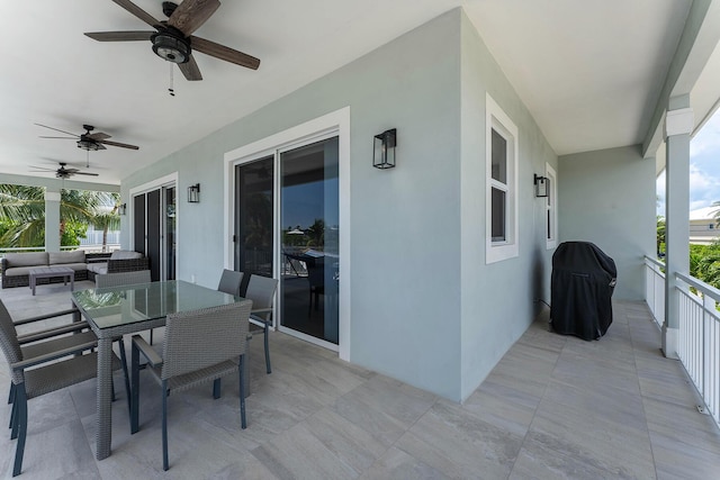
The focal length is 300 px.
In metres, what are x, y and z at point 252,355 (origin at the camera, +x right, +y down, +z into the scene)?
(-1.08, 1.16, 3.04)

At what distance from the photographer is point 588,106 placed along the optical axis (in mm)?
3844

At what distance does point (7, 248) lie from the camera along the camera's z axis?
27.6 ft

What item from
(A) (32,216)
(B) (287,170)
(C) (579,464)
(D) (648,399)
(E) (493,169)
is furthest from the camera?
(A) (32,216)

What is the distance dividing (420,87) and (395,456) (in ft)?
8.27

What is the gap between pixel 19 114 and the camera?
4129mm

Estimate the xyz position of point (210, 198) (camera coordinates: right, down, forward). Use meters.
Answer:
(-2.35, -0.66, 4.75)

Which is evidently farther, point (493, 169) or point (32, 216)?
point (32, 216)

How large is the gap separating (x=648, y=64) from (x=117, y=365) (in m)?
5.06

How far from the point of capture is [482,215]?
2512 mm

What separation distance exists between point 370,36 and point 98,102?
362cm

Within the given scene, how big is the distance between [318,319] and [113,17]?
3.16m

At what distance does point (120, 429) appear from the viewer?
1886 mm

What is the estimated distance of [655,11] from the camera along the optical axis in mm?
2252

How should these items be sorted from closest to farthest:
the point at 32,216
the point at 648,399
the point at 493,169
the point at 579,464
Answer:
the point at 579,464 → the point at 648,399 → the point at 493,169 → the point at 32,216

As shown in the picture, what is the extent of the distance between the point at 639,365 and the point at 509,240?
1.62 meters

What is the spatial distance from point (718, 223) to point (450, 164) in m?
11.1

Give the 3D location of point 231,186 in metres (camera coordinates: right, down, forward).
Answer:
(-1.88, -0.79, 4.42)

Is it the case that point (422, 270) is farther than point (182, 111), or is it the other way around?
point (182, 111)

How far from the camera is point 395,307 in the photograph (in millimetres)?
2551

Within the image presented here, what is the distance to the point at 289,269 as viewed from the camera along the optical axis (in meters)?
3.71

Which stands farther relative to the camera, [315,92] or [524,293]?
[524,293]

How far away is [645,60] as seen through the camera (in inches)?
112
